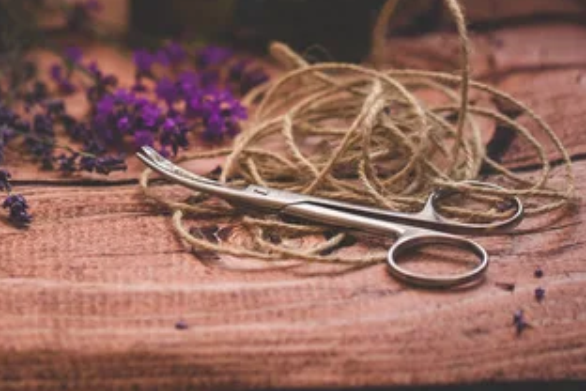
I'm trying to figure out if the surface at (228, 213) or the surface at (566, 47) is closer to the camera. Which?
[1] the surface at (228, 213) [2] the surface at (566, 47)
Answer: 1
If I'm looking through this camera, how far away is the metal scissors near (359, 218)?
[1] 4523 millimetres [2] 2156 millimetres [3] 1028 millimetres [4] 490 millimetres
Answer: 4
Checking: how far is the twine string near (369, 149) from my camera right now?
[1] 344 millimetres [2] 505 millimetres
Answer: 2
